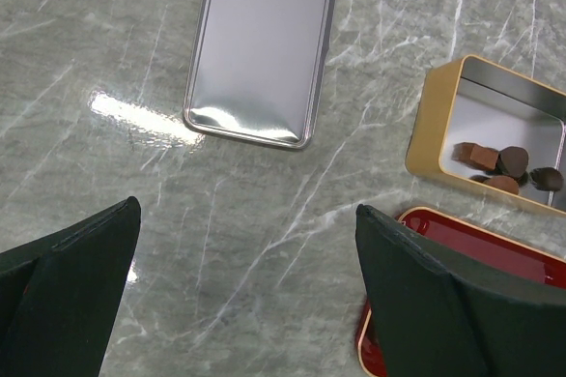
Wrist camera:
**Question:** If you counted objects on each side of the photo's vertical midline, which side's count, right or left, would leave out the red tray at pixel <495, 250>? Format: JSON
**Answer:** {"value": "left"}

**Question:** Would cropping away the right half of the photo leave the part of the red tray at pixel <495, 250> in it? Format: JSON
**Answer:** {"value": "no"}

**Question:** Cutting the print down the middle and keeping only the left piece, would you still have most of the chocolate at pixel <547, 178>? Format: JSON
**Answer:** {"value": "no"}

